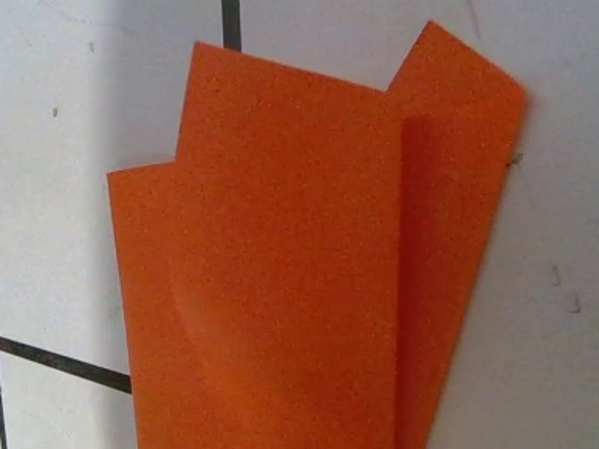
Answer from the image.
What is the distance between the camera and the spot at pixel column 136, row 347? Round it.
Depth: 0.12 metres.
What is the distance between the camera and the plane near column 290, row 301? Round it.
Depth: 0.09 metres.
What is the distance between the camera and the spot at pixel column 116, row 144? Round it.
Depth: 0.12 metres.
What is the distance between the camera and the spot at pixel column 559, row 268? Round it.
Depth: 0.07 metres.
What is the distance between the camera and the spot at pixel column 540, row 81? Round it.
Depth: 0.07 metres.
